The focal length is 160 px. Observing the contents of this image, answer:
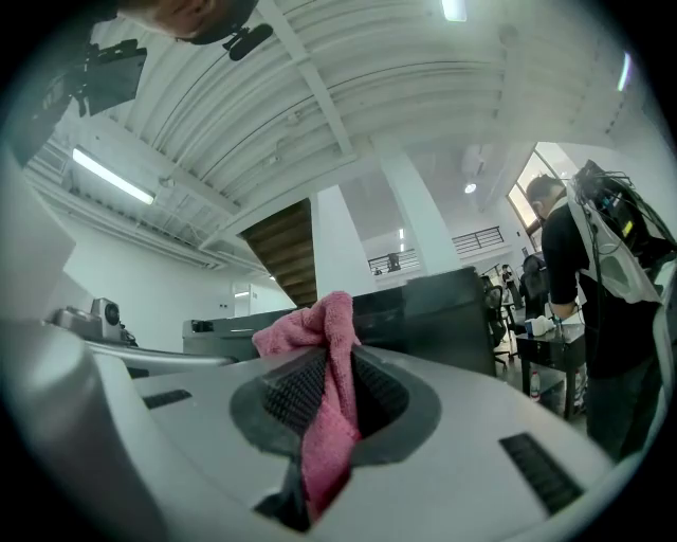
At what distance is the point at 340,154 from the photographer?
151.4 cm

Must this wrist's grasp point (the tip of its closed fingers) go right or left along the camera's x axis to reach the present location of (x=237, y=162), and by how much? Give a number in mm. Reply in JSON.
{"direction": "left", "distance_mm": 1126}

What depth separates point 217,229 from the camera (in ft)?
7.028

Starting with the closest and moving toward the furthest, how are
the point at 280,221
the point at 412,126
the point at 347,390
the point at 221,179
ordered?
the point at 347,390 → the point at 412,126 → the point at 221,179 → the point at 280,221

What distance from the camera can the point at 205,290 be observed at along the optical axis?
275.4cm

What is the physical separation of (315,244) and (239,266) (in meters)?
2.860

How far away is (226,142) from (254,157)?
0.342 m

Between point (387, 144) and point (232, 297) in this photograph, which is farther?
point (232, 297)

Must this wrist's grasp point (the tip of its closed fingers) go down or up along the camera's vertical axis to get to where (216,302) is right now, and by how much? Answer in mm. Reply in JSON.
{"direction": "down", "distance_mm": 674}

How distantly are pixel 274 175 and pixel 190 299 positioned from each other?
9.027ft

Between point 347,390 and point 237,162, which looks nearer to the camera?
point 347,390

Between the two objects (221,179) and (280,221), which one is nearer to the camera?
(221,179)

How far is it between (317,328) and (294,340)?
0.020 m

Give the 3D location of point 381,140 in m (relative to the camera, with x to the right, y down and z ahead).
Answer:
(0.462, -1.333, 1.368)

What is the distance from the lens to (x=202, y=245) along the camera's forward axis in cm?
225.0

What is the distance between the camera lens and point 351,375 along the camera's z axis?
92 mm

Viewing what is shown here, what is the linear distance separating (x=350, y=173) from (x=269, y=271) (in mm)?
2178

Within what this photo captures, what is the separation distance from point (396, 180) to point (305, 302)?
9.292ft

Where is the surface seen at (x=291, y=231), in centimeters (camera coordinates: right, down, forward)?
(-71.4, -58.4, 242.3)

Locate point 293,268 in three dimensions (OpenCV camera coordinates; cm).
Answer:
(-78.2, -0.2, 282.4)

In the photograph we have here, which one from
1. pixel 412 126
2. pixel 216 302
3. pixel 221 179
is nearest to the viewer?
pixel 412 126

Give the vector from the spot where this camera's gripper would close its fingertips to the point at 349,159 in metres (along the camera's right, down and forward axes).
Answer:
(0.137, -1.169, 1.339)

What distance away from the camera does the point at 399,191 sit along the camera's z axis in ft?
3.708

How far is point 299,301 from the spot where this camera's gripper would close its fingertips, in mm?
3366

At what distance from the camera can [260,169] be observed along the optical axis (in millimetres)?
1619

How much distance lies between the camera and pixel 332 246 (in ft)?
6.086

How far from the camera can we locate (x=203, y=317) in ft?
8.420
